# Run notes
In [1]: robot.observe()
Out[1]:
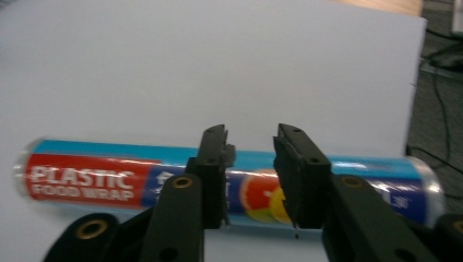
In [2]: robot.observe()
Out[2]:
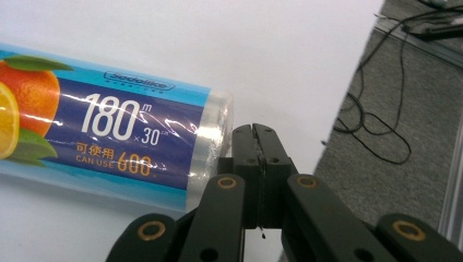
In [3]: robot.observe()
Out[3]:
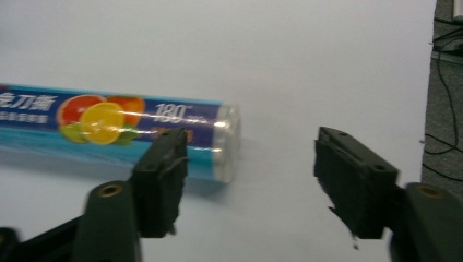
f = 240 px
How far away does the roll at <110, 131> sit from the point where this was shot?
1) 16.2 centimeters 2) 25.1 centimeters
1
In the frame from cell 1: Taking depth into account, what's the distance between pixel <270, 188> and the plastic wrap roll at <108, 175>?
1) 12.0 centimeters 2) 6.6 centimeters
1
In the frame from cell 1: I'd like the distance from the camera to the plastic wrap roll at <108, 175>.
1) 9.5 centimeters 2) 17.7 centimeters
2
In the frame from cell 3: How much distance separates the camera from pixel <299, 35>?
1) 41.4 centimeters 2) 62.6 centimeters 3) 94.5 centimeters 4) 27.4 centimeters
4
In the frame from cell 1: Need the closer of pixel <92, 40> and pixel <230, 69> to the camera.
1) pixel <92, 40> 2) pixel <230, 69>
2
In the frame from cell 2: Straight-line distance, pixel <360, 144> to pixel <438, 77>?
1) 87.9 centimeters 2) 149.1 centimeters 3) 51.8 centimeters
3
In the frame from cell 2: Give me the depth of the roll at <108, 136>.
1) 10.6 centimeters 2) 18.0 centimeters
1
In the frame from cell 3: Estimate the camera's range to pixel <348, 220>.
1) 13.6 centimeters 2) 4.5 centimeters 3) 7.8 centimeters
3
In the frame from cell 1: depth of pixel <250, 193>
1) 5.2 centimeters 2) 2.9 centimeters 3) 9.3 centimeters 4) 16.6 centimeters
4
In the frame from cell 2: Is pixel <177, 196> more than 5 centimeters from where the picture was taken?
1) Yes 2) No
1
